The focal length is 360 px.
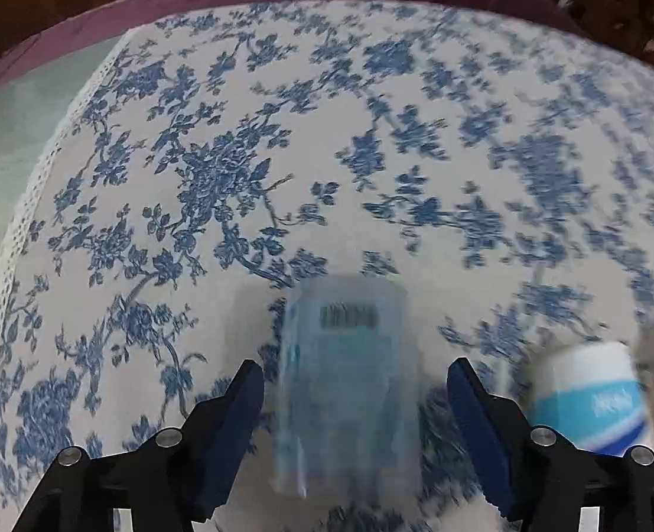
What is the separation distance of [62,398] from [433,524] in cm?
21.2

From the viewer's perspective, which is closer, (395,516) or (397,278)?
(395,516)

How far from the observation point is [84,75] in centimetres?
31.8

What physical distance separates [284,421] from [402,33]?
366mm

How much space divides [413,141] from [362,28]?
0.591 ft

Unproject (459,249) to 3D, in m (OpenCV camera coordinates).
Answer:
(0.075, -0.010, 0.198)

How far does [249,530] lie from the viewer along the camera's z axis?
0.135 meters

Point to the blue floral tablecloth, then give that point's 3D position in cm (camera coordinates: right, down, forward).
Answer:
[251,156], at (-5.2, -7.4, 23.4)

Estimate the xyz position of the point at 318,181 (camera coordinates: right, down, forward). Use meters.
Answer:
(-0.006, -0.052, 0.222)

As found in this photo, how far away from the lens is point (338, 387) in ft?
0.380

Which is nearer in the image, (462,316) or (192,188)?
(462,316)

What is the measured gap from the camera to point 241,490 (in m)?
0.144

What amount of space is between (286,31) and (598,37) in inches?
31.19

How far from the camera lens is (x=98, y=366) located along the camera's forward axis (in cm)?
17.1

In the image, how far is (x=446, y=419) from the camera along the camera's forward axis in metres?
0.157

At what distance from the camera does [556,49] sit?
12.79 inches

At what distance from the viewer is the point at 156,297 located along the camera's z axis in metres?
0.189

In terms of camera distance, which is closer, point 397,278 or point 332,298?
point 332,298
